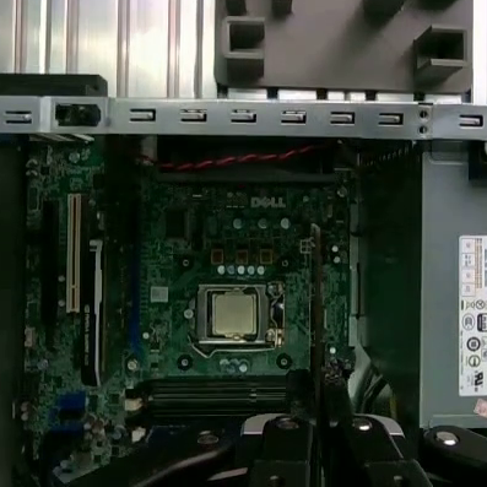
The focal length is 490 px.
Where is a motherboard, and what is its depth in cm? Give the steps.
Location: (172, 290)
Edges: (26, 307), (348, 315)
Apparent size = √((348 - 26)² + (315 - 307)²) = 322 px
Physical size ≈ 24.2 cm
Distance from the camera = focal length · physical size / apparent size = 490 · 24.2 / 322 = 36.8 cm
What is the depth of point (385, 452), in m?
0.098
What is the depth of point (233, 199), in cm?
36.9
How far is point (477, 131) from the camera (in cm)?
22.2
